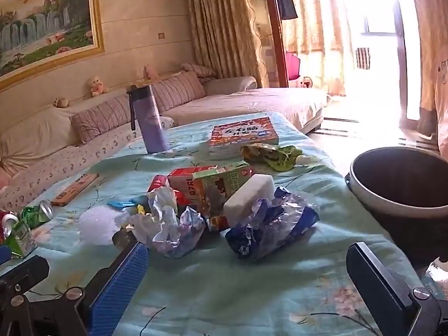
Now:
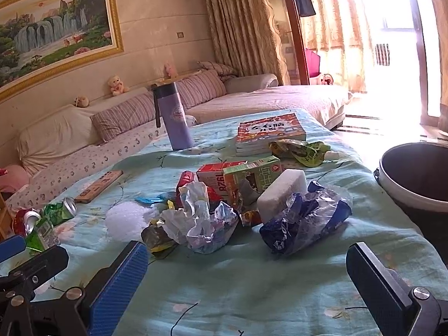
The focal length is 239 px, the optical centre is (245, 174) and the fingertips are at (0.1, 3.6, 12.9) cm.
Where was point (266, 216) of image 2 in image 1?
[232, 221]
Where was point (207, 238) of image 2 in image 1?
[173, 243]
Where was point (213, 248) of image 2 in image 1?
[181, 253]
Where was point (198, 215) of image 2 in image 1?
[165, 220]
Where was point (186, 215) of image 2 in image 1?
[154, 220]
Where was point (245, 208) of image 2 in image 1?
[213, 213]
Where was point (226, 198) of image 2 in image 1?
[196, 202]
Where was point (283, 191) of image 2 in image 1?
[249, 197]
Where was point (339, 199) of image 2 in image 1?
[305, 205]
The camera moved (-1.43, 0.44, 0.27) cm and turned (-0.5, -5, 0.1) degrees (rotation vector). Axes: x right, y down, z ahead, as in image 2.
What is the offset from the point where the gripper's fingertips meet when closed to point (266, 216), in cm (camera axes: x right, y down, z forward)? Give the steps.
In image 1: (232, 221)
Lens distortion: small
Without the rotation = (232, 221) rotated by (0.5, 5, -0.1) degrees = (253, 219)
Disparity in x = 253 - 266 = -13 px
Pixels from centre = 253 - 245 = 8 px
Depth = (focal length * move right - pixels from centre * move ahead) / disparity = (239 * (-1.43) - 8 * 0.27) / (-13) = (-341.77 - 2.16) / (-13) = -343.93 / (-13) = 26.5 cm
Right of the camera = (x - centre x) * depth / focal length = (266 - 245) * 26.5 / 239 = 2.3 cm
Down from the camera = (y - centre y) * depth / focal length = (216 - 174) * 26.5 / 239 = 4.7 cm
Offset = (right, down, depth) - fingertips = (2.3, 4.7, 26.5) - (0.1, 3.6, 12.9) = (2.2, 1.1, 13.6) cm
If I closed now, would that point be between the fingertips? no
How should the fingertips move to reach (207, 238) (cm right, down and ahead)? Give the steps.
In image 1: (173, 243)
Lens distortion: too large to triangulate
Depth: about 23.2 cm
Right of the camera: about -3.9 cm
Down from the camera: about 6.5 cm
Offset = (right, down, depth) - fingertips = (-3.9, 6.5, 23.2) - (0.1, 3.6, 12.9) = (-4.0, 2.9, 10.3) cm
If I closed now, would that point be between the fingertips? no
